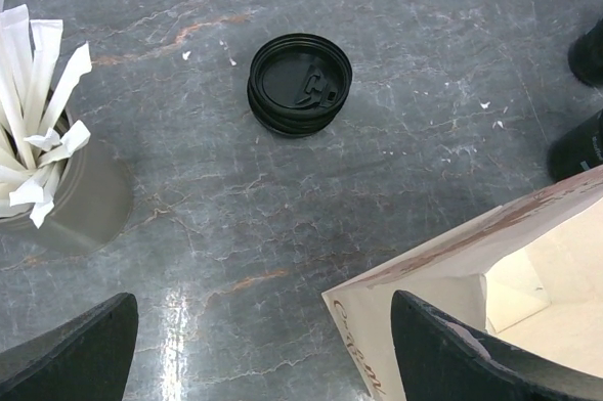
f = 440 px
Question: what's the real distance the lid at (x=298, y=84) to the paper bag at (x=560, y=273)
Answer: roughly 30.0 centimetres

Question: What's the camera's distance to the paper bag?
Answer: roughly 40.7 centimetres

Question: How far from the camera would you say the lid at (x=298, y=84) is?
Answer: roughly 41.0 centimetres

Question: Measure the width of the lid at (x=298, y=84) from the image.
Answer: roughly 9.1 centimetres

